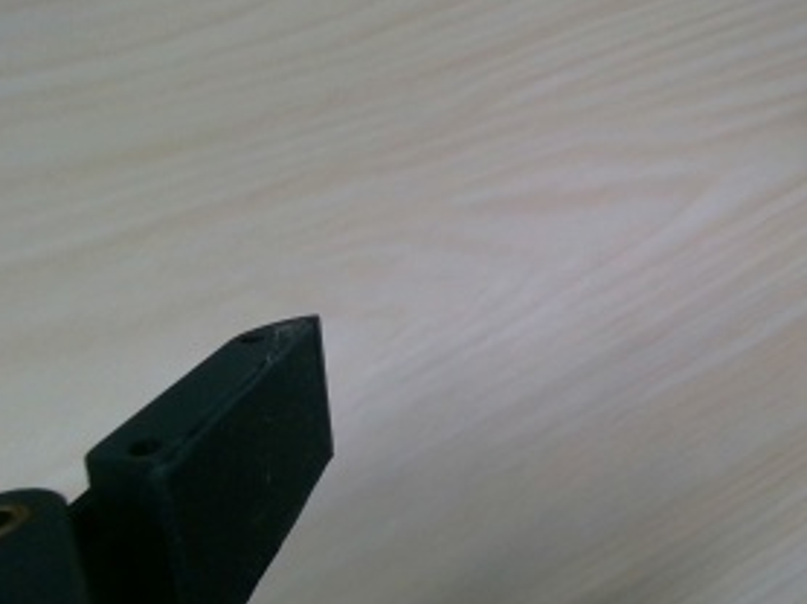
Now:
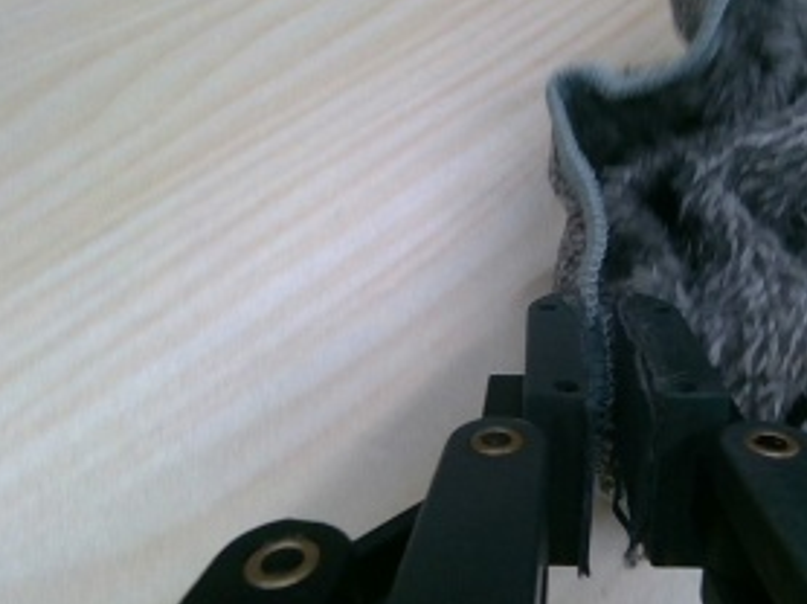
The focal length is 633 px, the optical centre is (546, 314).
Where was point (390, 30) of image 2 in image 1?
out of view
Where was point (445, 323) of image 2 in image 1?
out of view
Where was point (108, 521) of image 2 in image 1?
[640, 139]
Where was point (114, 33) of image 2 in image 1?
out of view
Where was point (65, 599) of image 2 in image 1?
[619, 165]
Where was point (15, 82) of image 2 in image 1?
out of view
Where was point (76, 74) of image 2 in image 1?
out of view
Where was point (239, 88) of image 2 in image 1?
out of view
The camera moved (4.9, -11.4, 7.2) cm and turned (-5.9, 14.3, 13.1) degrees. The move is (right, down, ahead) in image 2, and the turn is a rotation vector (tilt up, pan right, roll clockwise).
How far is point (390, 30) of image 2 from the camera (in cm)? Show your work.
In image 1: out of view, so can't triangulate
Estimated depth ~ 19.2 cm
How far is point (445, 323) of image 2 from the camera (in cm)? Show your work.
In image 1: out of view, so can't triangulate
Estimated depth ~ 15.0 cm
